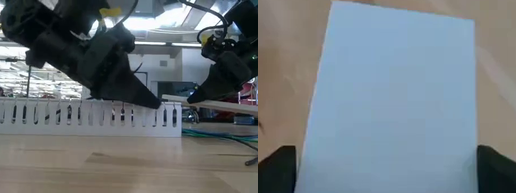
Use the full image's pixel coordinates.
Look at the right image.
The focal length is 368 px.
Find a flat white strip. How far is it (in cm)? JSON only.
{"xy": [393, 116], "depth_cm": 10.4}
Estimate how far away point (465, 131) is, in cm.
10.4
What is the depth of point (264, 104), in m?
0.186
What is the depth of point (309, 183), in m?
0.096
